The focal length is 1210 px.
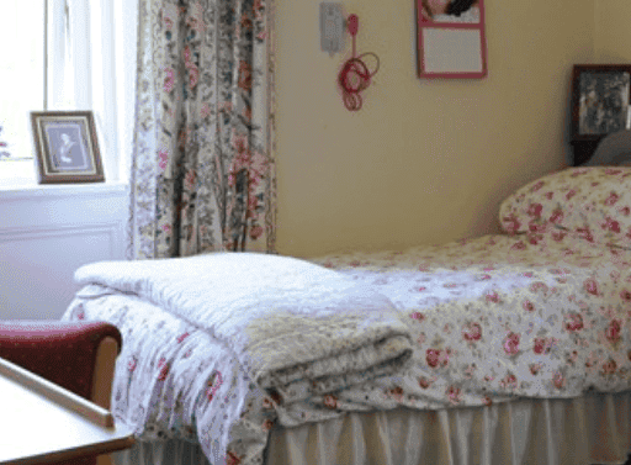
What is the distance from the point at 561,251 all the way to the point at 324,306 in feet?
4.14

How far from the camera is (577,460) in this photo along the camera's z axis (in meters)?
3.51

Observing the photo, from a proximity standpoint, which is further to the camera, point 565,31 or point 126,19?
point 565,31

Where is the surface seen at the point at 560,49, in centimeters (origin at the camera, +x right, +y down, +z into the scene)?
(97, -73, 475)

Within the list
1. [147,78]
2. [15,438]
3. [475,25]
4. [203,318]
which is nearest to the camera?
[15,438]

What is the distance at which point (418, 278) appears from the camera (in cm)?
356

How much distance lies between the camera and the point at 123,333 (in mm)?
3286

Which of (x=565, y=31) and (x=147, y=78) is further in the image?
(x=565, y=31)

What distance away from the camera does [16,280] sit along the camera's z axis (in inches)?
146

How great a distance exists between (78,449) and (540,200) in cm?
284

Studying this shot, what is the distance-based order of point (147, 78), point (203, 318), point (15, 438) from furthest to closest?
point (147, 78) > point (203, 318) > point (15, 438)

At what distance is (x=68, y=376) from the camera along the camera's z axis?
2.67 m

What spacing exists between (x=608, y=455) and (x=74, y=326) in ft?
5.56

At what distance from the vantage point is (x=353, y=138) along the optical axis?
423 cm

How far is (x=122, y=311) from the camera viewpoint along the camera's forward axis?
333cm

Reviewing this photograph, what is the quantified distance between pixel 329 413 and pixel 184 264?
678mm

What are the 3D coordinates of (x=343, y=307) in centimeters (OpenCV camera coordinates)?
(7, 18, 298)

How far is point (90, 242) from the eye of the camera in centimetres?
385

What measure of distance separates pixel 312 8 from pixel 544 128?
117cm

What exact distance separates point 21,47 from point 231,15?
0.65 meters

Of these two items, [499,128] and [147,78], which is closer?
[147,78]

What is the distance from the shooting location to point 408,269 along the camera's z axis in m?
3.72

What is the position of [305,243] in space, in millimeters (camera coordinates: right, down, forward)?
(-32, 37, 4172)
